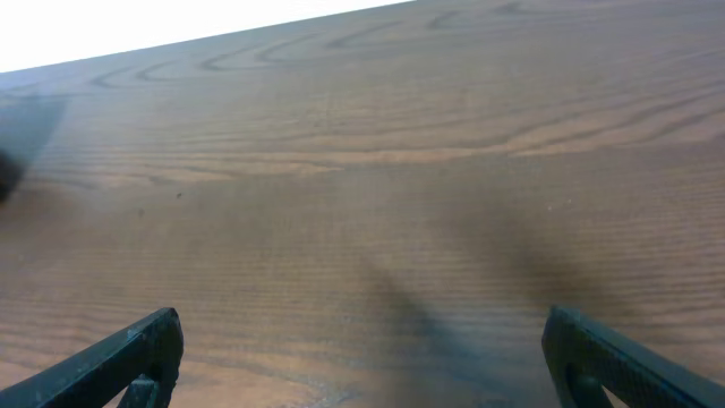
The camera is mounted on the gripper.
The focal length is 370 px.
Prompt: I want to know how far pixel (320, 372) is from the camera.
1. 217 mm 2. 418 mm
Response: 1

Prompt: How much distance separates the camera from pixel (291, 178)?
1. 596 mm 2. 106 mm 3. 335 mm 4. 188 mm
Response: 3

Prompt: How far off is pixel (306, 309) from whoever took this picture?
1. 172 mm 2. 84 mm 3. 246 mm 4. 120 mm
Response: 3

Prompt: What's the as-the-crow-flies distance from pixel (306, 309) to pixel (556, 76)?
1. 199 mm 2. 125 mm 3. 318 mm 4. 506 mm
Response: 3

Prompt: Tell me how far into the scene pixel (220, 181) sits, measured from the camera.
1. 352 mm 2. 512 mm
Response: 1

